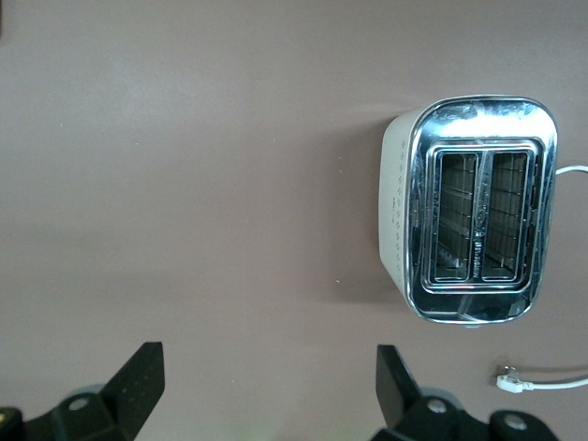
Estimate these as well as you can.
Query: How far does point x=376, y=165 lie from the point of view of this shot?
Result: 55.6 cm
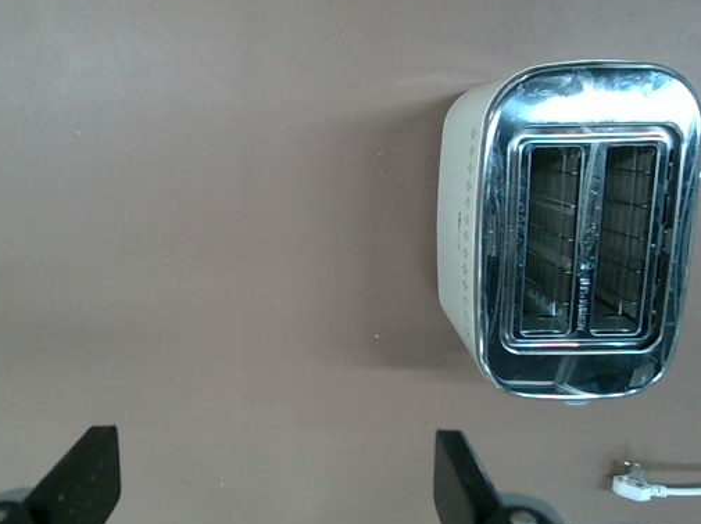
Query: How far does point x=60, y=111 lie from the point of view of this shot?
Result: 53.3 cm
